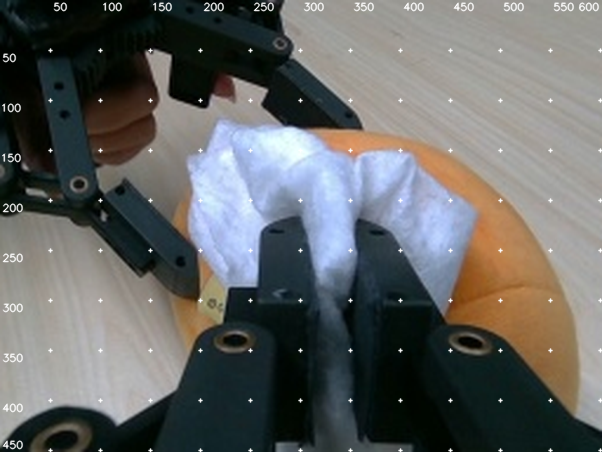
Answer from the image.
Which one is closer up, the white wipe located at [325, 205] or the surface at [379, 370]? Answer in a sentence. Comparing the white wipe located at [325, 205] with the surface at [379, 370], the nearer to the camera is the surface at [379, 370].
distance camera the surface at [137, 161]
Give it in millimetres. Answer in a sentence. The surface at [137, 161] sits 324 millimeters from the camera.
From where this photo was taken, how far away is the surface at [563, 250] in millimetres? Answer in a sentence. The image puts the surface at [563, 250] at a depth of 244 millimeters.
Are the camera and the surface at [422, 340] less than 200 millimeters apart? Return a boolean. true
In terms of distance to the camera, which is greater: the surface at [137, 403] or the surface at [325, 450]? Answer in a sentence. In terms of distance to the camera, between the surface at [137, 403] and the surface at [325, 450] the larger belongs to the surface at [137, 403].
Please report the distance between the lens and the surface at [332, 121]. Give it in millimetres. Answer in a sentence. Relative to the camera, the surface at [332, 121] sits at a depth of 179 millimeters.
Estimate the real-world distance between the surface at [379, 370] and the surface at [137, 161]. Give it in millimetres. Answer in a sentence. The distance from the surface at [379, 370] to the surface at [137, 161] is 281 millimeters.
